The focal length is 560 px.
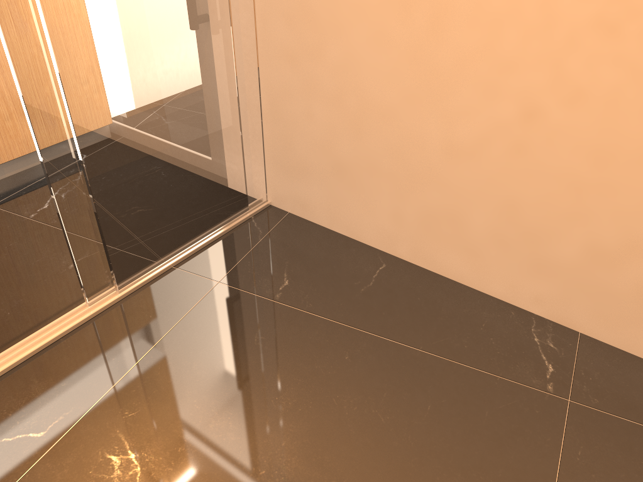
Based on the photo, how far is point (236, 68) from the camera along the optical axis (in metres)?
2.24

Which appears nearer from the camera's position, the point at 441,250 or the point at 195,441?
the point at 195,441

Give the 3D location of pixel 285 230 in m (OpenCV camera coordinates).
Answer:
(-0.17, -0.05, 2.55)

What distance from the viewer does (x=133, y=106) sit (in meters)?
1.91

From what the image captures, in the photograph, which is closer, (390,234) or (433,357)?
(433,357)

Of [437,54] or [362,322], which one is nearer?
[437,54]

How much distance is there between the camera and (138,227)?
2.12 meters

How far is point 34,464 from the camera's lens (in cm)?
158

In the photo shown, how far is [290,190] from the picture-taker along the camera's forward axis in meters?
2.59

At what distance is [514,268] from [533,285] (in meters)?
0.09

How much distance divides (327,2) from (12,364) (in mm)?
1659

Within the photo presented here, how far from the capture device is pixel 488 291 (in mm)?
2172

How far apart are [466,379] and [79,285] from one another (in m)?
1.52

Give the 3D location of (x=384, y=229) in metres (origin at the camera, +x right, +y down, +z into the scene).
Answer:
(0.27, -0.05, 2.35)

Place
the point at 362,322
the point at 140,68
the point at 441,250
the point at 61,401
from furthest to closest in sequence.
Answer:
the point at 441,250 → the point at 362,322 → the point at 140,68 → the point at 61,401

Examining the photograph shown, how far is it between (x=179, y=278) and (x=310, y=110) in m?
0.87

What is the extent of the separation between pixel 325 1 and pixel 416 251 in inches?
40.3

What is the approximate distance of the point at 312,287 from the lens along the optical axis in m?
2.22

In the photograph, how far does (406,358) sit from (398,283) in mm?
407

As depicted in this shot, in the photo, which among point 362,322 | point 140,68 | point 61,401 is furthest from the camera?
point 362,322

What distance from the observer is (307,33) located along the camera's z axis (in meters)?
2.12

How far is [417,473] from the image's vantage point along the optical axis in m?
1.55

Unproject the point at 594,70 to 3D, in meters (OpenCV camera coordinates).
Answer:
(0.78, -0.48, 1.58)
